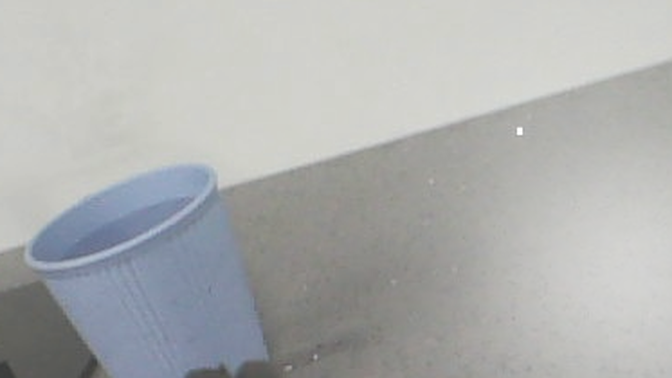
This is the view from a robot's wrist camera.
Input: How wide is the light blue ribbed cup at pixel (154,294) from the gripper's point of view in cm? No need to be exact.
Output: 7
